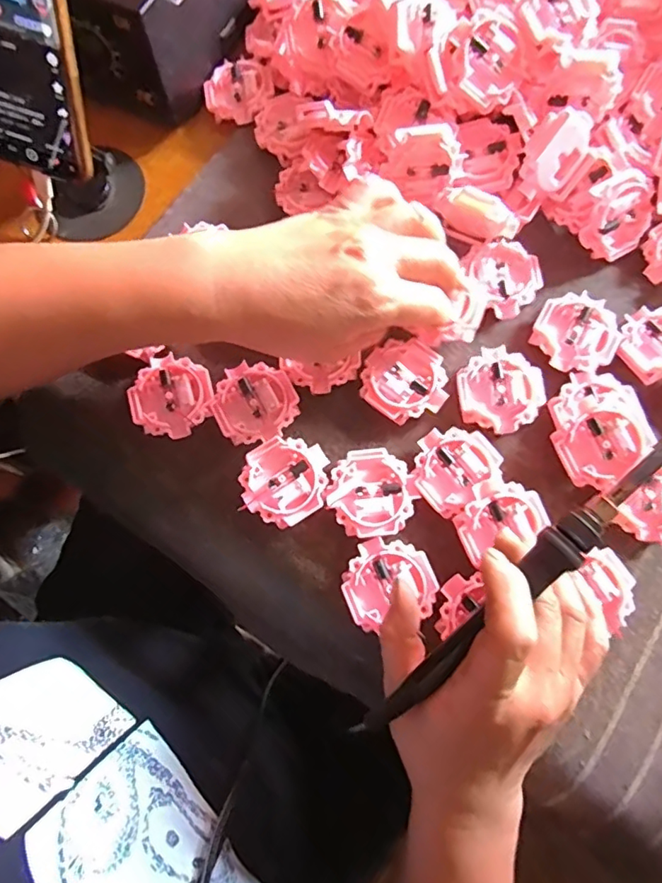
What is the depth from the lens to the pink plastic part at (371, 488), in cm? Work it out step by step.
Edge pixels: (325, 496), (418, 496)
Actual size across the view ≈ 5.7 cm
Apparent size = 418 - 325 = 93 px
Focal length ≈ 530 px
Depth = focal length × actual size / apparent size = 530 × 5.7 / 93 = 32.5 cm
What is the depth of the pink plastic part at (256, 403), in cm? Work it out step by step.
Edge pixels: (212, 406), (298, 406)
Actual size across the view ≈ 5.5 cm
Apparent size = 298 - 212 = 86 px
Depth = focal length × actual size / apparent size = 530 × 5.5 / 86 = 33.9 cm
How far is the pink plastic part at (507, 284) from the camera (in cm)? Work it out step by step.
Edge pixels: (474, 246), (516, 316)
Actual size across the view ≈ 5.5 cm
Apparent size = √((516 - 474)² + (316 - 246)²) = 82 px
Depth = focal length × actual size / apparent size = 530 × 5.5 / 82 = 35.5 cm
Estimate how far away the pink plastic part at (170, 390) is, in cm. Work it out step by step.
Edge pixels: (126, 394), (214, 394)
Actual size across the view ≈ 5.7 cm
Apparent size = 214 - 126 = 88 px
Depth = focal length × actual size / apparent size = 530 × 5.7 / 88 = 34.3 cm
